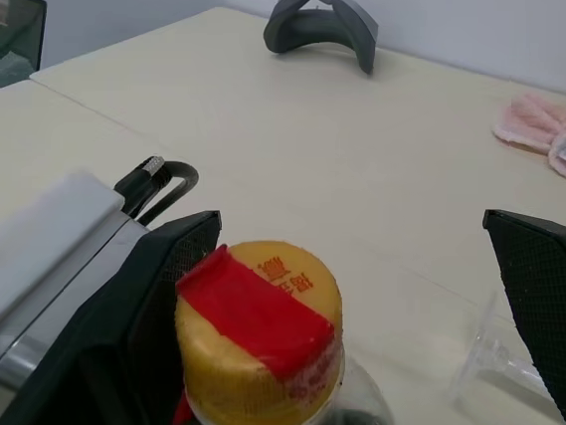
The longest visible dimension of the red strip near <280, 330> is 0.027 m.
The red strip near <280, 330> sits 0.062 m from the camera.
